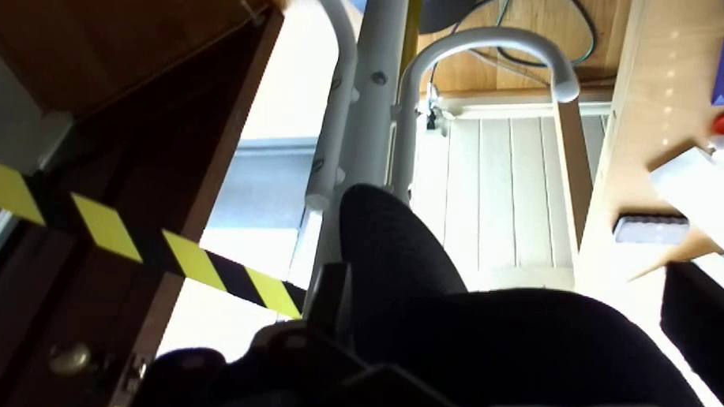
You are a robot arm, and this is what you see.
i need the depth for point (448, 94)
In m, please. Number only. 1.589
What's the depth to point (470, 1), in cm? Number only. 132.5
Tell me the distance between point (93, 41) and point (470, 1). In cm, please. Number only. 100.3
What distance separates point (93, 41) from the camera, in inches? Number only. 63.2
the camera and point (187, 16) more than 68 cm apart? yes
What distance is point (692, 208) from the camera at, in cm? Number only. 80.4
